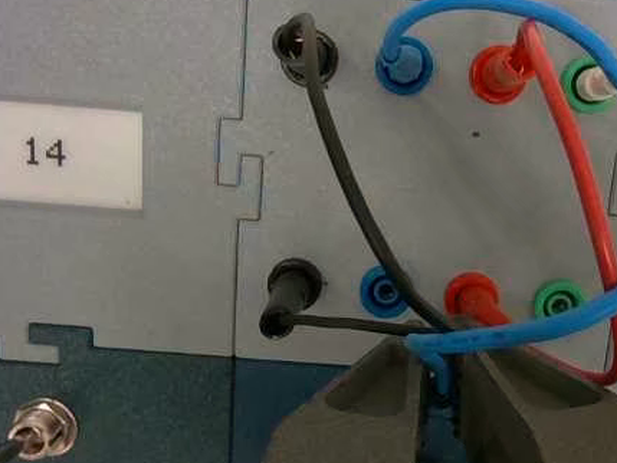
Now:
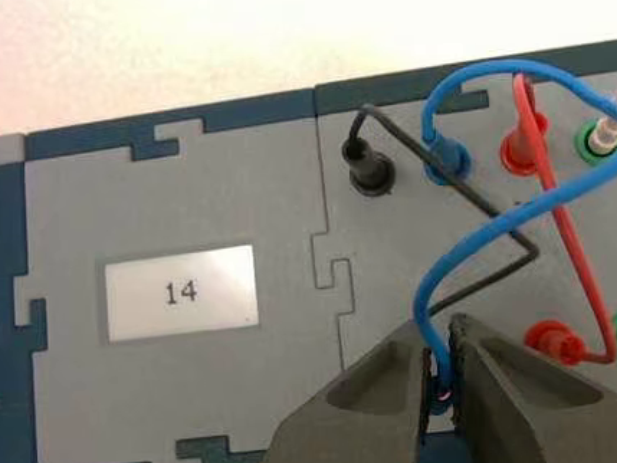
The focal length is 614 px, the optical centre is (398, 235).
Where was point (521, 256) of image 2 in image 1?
[463, 199]
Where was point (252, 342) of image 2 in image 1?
[131, 231]
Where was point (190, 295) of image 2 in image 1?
[57, 158]
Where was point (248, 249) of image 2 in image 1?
[137, 118]
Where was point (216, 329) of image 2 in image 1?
[87, 207]
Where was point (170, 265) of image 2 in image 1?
[32, 115]
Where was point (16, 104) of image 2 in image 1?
out of view
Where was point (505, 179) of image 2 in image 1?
[469, 99]
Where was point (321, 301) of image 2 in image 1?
[221, 199]
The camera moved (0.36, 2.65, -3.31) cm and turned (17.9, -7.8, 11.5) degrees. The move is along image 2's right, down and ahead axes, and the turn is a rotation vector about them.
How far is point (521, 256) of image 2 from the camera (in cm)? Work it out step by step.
Match in image 1: (463, 199)
Lens distortion: small
Corrected for the turn = (463, 199) rotated by (-17.9, 7.8, -11.5) degrees = (563, 373)
Shift in y = 373 - 256 = 117 px
Pixels from centre = 373 - 235 = 138 px
Depth = (focal length * move down - pixels from centre * move ahead) / shift = (614 * 2.65 - 138 * (-3.31)) / 117 = (1627.1 - (-456.78)) / 117 = 2083.88 / 117 = 17.8 cm
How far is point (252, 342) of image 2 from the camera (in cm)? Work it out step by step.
Match in image 1: (131, 231)
Lens distortion: small
Corrected for the turn = (131, 231) rotated by (-17.9, 7.8, -11.5) degrees = (237, 470)
Shift in y = 470 - 342 = 128 px
Pixels from centre = 470 - 235 = 235 px
Depth = (focal length * move down - pixels from centre * move ahead) / shift = (614 * 2.65 - 235 * (-3.31)) / 128 = (1627.1 - (-777.85)) / 128 = 2404.95 / 128 = 18.8 cm
